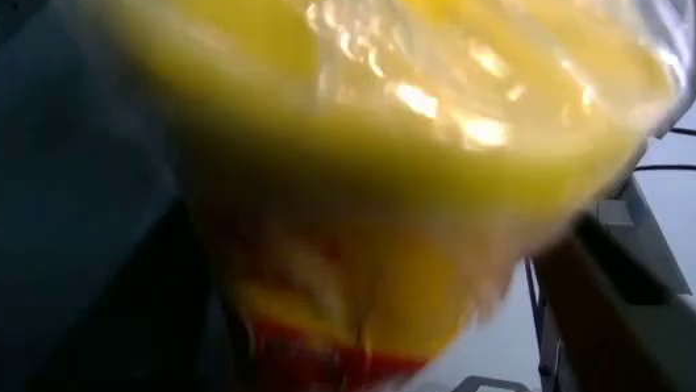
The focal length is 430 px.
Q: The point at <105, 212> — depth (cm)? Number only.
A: 24.3
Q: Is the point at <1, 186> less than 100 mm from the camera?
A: No.
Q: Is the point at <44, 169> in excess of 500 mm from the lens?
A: No.
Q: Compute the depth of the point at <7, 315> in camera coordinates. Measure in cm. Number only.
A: 20.3
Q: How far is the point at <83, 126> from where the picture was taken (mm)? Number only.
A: 281
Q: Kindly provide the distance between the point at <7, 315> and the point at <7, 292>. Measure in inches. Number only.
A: 0.5
